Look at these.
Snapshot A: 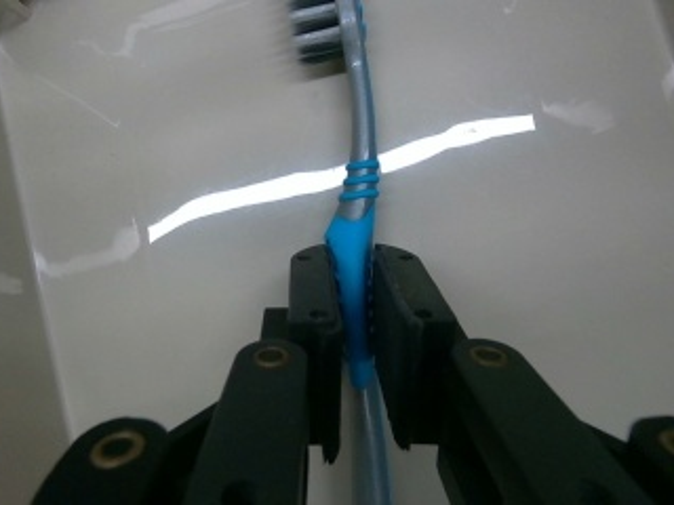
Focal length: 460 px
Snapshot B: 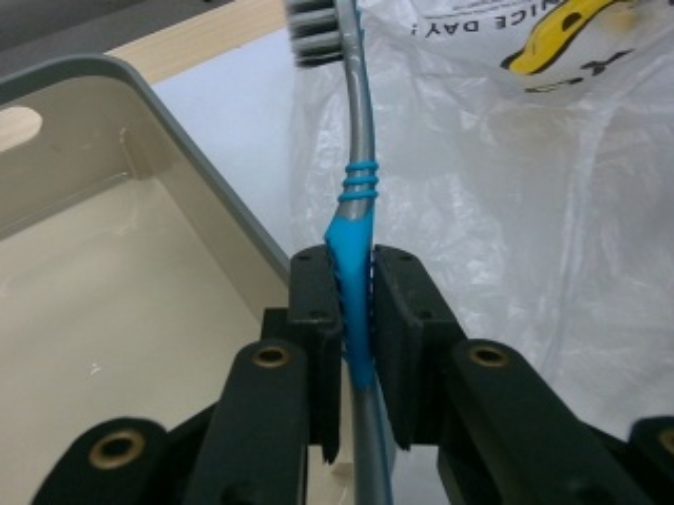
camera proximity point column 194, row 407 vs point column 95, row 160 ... point column 194, row 407
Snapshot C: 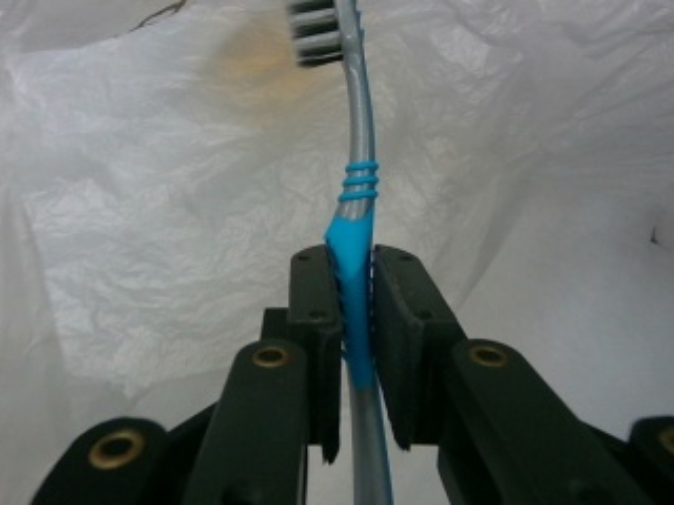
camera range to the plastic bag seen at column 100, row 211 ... 0.235 meters
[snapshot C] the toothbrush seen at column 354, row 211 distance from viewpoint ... 0.093 meters
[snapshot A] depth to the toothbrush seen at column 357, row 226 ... 0.096 meters
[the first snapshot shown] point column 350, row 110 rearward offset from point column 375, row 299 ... 0.029 meters
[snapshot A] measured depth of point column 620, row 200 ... 0.116 meters
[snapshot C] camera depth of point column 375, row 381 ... 0.092 meters
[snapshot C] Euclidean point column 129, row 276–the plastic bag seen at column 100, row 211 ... 0.044 meters
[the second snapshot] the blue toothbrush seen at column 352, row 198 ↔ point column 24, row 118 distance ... 0.303 meters
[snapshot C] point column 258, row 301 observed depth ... 0.216 meters
